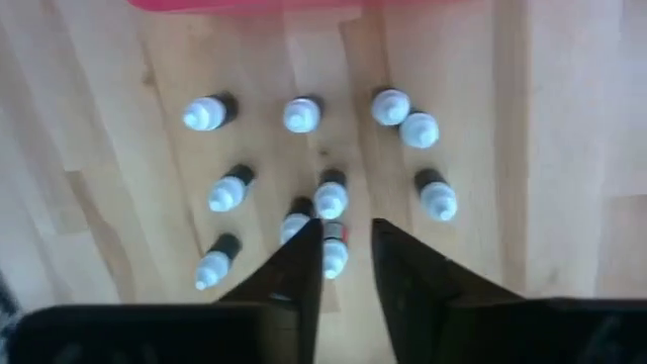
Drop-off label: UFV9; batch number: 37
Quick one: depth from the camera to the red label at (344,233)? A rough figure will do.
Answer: about 22 cm
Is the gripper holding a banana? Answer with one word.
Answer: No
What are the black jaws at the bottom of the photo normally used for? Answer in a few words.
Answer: Gripping and picking up objects
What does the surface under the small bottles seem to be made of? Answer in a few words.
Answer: Light-coloured wood
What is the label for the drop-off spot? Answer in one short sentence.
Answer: The drop-off label is UFV9.
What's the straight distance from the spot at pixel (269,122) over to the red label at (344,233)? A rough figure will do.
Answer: about 9 cm
